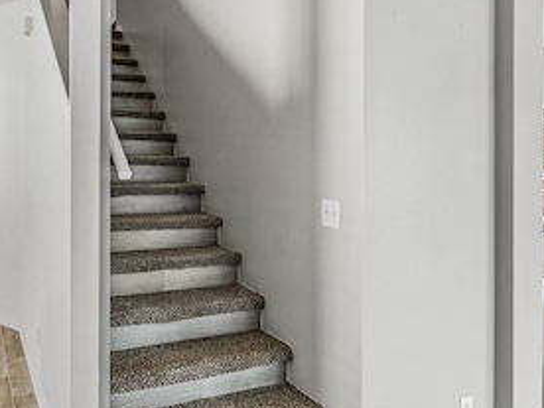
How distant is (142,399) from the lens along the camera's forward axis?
7.74 feet

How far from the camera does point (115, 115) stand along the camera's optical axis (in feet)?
13.5

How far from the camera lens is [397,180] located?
234 cm

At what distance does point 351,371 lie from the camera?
2.34m

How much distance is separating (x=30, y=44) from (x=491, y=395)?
3.52 meters

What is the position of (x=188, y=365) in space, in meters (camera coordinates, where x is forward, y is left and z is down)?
(2.45, 0.39, 0.71)

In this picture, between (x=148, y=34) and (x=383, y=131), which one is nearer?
(x=383, y=131)

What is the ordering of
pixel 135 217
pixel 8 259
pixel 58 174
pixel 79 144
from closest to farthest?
pixel 79 144
pixel 58 174
pixel 135 217
pixel 8 259

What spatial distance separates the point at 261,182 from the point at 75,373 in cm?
132

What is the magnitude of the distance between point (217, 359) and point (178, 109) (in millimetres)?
2050

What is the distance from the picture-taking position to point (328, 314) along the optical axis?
2.46 meters

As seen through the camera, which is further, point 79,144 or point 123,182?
point 123,182

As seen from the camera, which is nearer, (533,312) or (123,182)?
(533,312)

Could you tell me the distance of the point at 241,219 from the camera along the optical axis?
3120mm

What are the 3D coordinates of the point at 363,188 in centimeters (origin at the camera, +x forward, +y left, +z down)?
(224, -34, -7)

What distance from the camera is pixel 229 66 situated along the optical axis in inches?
126

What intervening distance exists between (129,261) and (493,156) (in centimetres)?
183

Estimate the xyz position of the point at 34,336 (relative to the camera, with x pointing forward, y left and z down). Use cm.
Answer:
(346, 158, 87)

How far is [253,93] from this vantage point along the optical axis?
9.69ft

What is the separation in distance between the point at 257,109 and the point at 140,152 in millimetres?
1324

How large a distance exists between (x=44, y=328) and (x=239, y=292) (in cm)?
116

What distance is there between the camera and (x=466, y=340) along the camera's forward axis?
2.62 m

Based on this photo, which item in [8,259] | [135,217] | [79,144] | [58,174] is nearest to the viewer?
[79,144]
